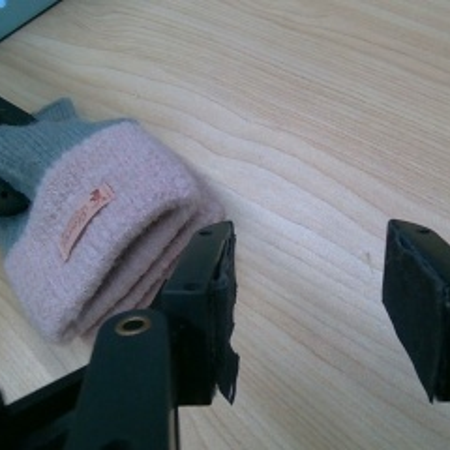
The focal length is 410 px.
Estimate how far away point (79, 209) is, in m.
0.16
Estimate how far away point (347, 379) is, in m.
0.15
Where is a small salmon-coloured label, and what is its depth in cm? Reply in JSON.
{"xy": [102, 195], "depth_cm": 15.9}
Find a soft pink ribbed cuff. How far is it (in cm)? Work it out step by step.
Position in the image: (72, 291)
Endpoints: (25, 310), (177, 158)
Size in pixels = √((177 − 25)² + (310 − 158)²) = 215 px
True size ≈ 8.5 cm
Distance from the camera = focal length × true size / size in pixels = 410 × 8.5 / 215 = 16.2 cm
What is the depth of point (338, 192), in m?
0.20
